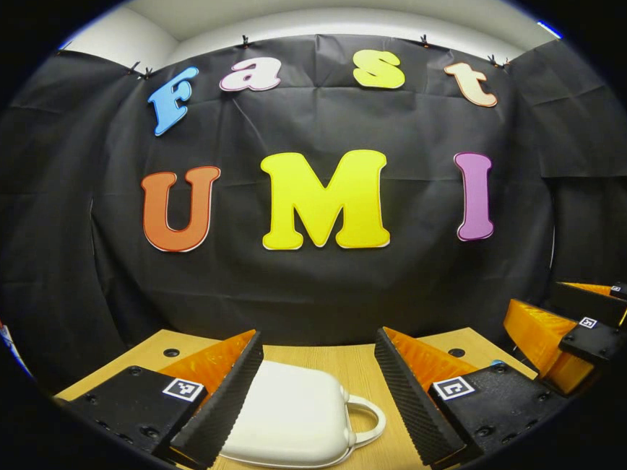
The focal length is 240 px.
Q: Give me the depth of the wooden table located at [362, 365]. (in cm)
A: 44.4
Q: Find the depth of the point at [269, 111]. (in cm)
A: 49.2
Q: Tell me how far into the scene the point at [504, 304] sits, measured from the camera. (in cm)
A: 51.4
Q: Give me the direct distance from the wooden table located at [362, 365] to the point at [269, 111]. (in cm)
A: 73.5
Q: Tell me how far into the scene the point at [519, 277] sits, measured from the camera. (in cm)
A: 50.1
Q: how far away is the point at [376, 258] from the camera in this shot
(in cm)
A: 51.1
